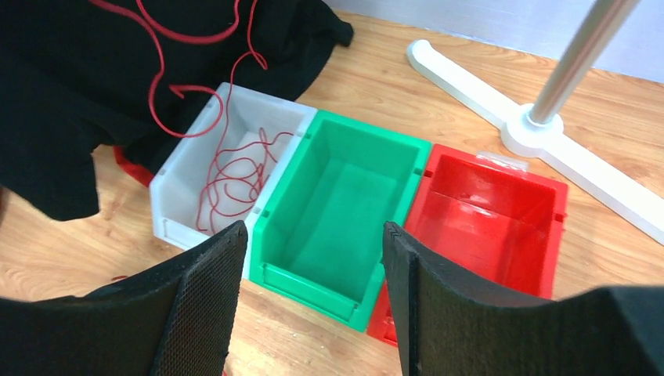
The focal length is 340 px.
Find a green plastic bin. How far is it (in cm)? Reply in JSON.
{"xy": [347, 187], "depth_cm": 39.1}
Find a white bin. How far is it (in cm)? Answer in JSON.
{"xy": [257, 110], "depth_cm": 38.2}
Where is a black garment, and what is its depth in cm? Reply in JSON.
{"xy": [79, 62], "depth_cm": 27.4}
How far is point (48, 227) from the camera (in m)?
0.414
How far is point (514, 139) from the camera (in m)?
0.376
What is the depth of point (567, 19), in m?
0.400
